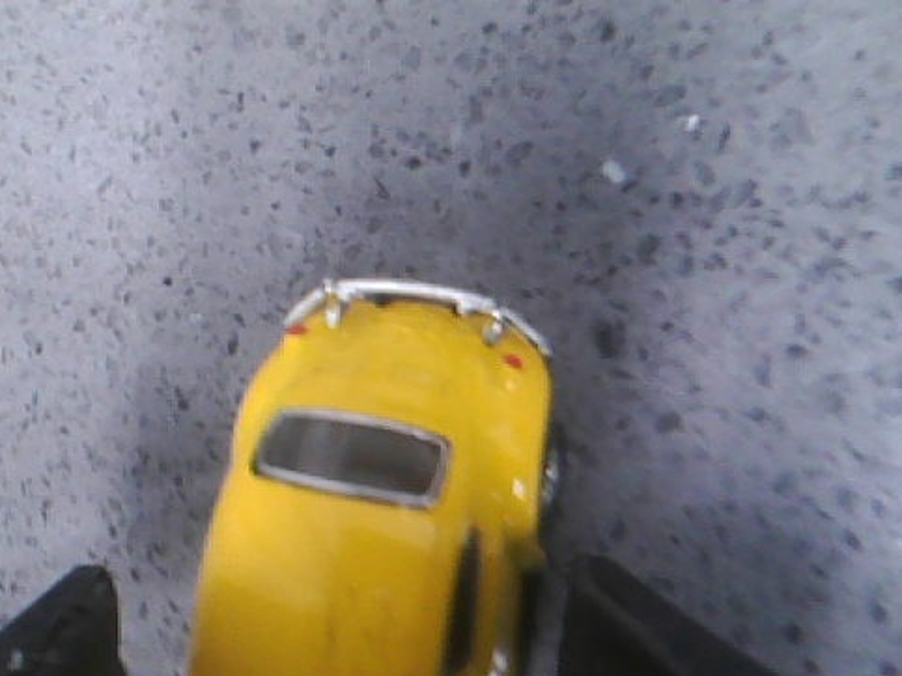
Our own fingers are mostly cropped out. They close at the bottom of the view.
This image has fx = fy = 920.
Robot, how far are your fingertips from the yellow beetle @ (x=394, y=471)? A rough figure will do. 3 centimeters
